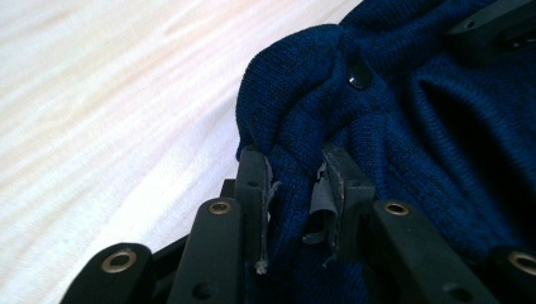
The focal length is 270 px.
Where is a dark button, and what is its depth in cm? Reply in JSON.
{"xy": [359, 74], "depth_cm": 9.6}
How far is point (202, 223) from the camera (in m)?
0.06
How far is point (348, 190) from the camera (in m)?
0.07
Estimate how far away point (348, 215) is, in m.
0.07
